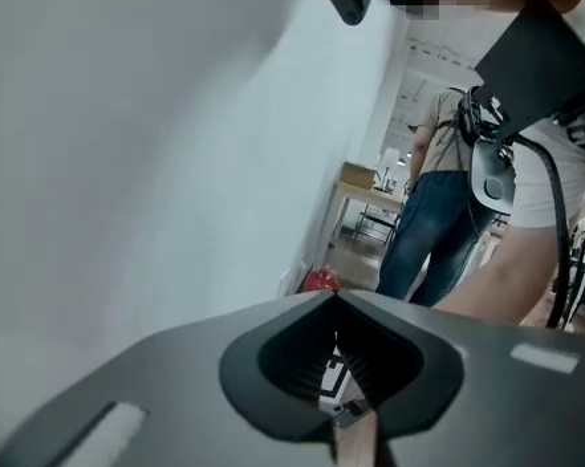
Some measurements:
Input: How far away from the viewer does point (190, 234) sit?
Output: 23.0 centimetres
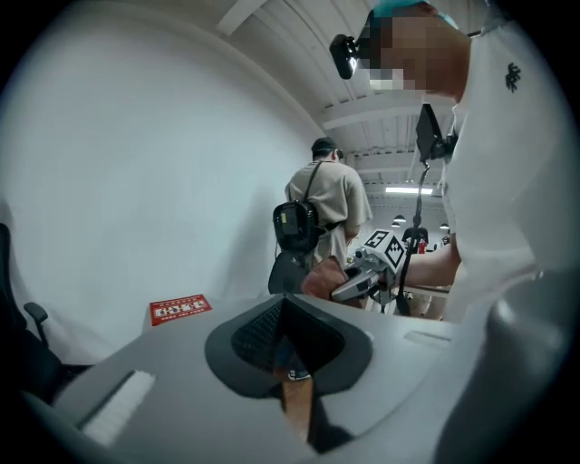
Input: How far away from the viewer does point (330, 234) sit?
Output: 57.6 centimetres
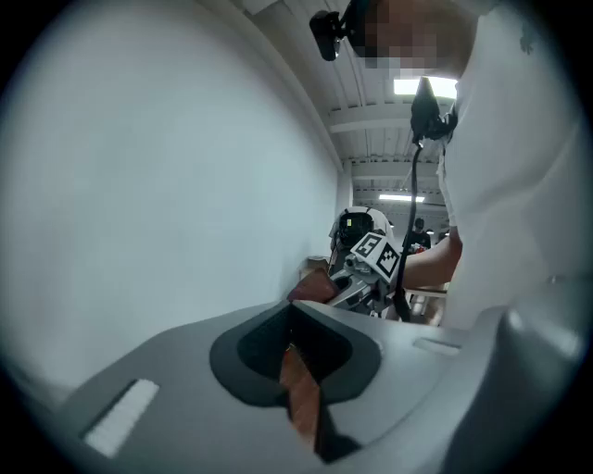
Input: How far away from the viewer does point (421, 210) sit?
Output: 351.2 centimetres
